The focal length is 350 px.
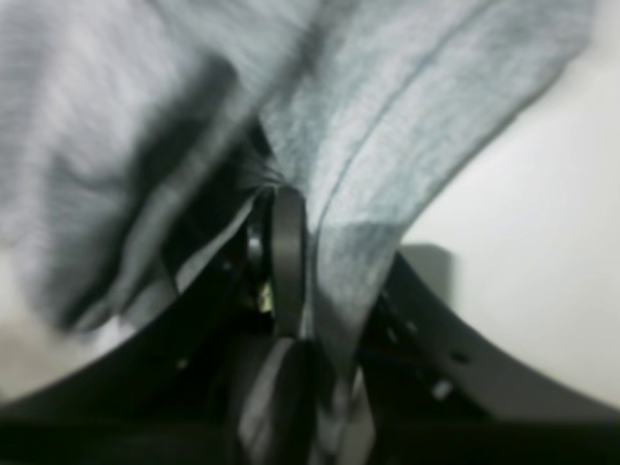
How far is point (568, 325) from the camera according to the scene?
3.72 inches

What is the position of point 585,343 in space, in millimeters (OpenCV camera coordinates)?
(77, 31, 94)

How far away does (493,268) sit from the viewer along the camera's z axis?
0.322 feet

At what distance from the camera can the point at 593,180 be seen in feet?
0.289

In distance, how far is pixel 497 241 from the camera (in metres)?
0.097

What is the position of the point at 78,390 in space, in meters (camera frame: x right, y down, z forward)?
(-0.032, 0.022, 0.051)

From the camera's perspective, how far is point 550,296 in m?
0.095

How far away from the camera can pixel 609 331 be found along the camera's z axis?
0.092m

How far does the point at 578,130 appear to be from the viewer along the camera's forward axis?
8.8 cm

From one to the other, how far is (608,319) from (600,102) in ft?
0.189

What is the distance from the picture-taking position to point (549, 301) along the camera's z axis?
95 mm

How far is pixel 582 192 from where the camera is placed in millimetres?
89

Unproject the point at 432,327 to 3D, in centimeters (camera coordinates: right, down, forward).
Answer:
(2.3, 1.7, 6.4)

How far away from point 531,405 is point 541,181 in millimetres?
67
